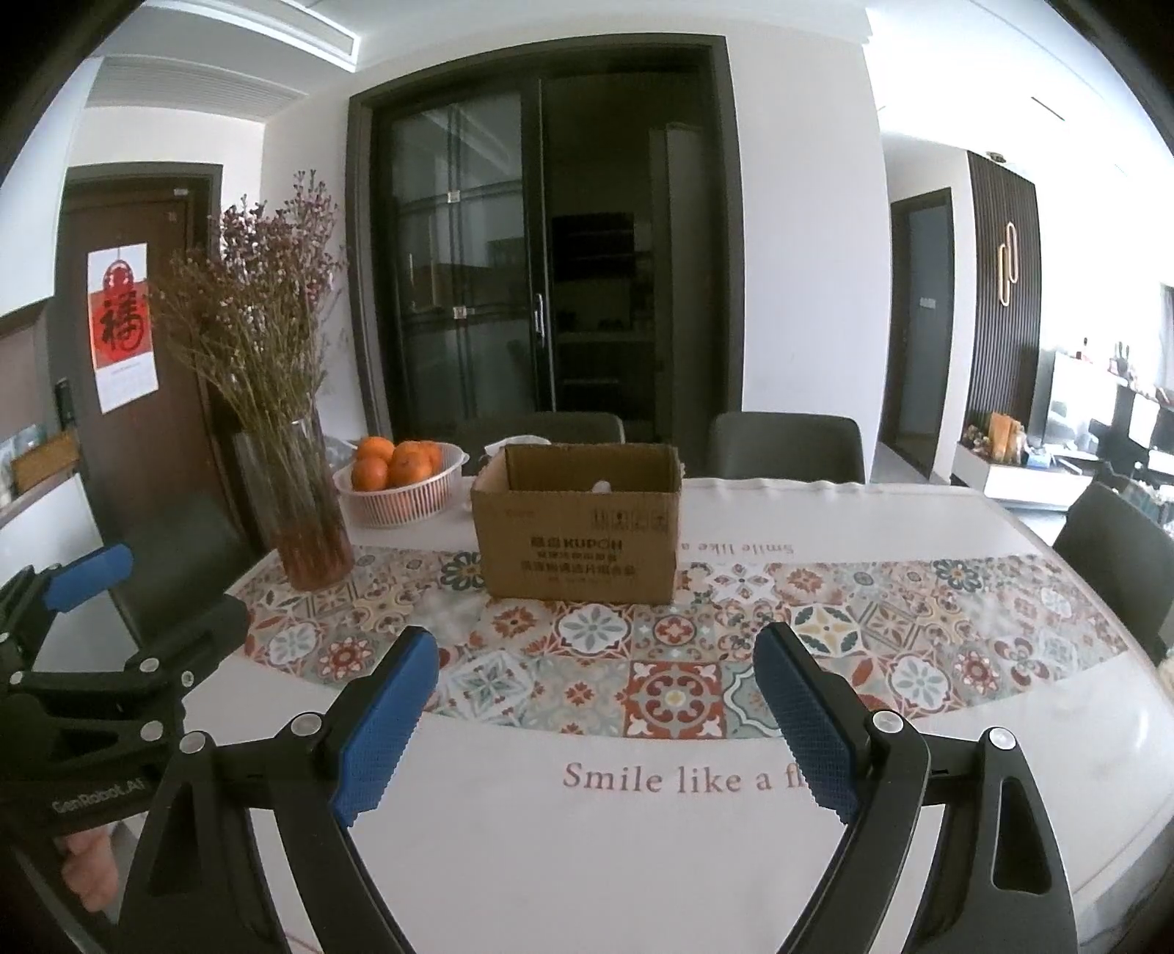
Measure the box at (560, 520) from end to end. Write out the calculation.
True span ≈ 22.8 cm
Opposite edges: (474, 518), (678, 525)
Apparent span = √((678 − 474)² + (525 − 518)²) = 204 px
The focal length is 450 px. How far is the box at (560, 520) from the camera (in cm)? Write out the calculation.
Depth = focal length × true span ÷ apparent span = 450 × 22.8 ÷ 204 = 50.3 cm
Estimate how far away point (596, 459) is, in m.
0.607
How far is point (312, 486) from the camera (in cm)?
54.1
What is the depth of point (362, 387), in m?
1.743
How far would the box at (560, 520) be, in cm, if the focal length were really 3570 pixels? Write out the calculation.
Depth = focal length × true span ÷ apparent span = 3570 × 22.8 ÷ 204 = 399.0 cm
